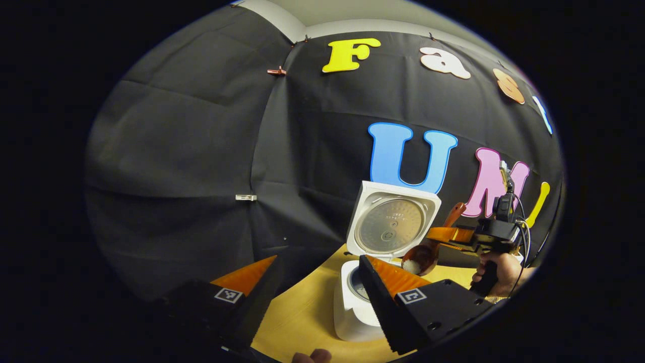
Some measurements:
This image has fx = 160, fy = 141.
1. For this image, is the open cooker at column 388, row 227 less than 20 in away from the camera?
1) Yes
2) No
1
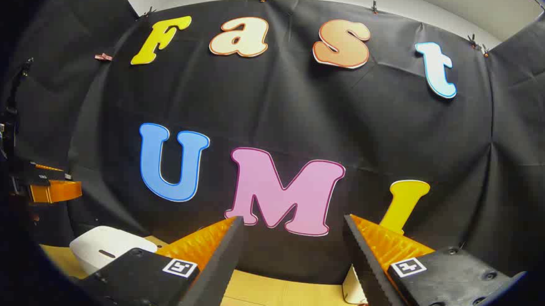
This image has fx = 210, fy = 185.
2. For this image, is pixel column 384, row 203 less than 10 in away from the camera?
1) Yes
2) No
2
